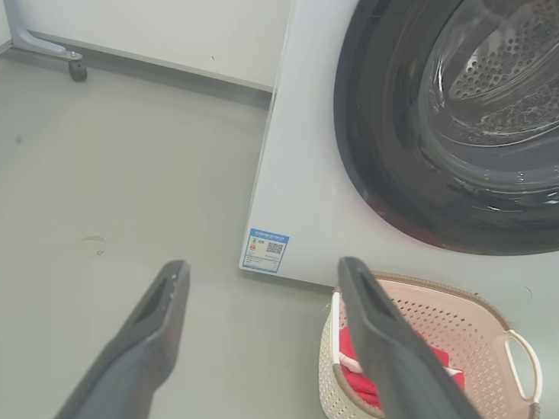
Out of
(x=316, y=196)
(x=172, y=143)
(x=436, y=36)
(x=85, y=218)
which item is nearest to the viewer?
(x=436, y=36)

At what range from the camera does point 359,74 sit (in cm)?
41.5

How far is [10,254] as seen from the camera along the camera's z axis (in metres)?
0.669

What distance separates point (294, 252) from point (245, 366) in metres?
0.215

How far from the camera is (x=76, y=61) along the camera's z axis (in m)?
1.169

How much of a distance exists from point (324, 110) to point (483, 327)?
450 millimetres

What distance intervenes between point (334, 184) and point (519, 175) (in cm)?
24.8

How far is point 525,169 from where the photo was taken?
510mm

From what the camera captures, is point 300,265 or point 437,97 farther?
point 300,265

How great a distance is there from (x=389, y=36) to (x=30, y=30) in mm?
1223

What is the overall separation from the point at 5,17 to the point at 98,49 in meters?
0.264

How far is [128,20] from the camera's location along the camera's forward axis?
3.656 feet

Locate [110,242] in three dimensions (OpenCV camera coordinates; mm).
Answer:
(-338, 68, 740)

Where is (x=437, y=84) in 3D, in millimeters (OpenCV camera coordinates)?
(194, -152, 474)

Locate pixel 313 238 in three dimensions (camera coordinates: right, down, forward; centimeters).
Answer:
(5.8, 5.2, 64.0)

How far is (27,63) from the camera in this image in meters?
1.191

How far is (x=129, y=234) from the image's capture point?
765mm

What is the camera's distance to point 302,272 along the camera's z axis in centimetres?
70.9

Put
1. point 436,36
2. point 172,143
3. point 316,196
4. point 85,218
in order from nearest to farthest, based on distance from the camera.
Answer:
point 436,36 → point 316,196 → point 85,218 → point 172,143

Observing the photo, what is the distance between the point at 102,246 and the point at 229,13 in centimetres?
73.5

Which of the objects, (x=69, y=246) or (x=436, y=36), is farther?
(x=69, y=246)

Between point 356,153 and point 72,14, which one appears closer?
point 356,153

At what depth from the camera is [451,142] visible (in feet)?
1.698
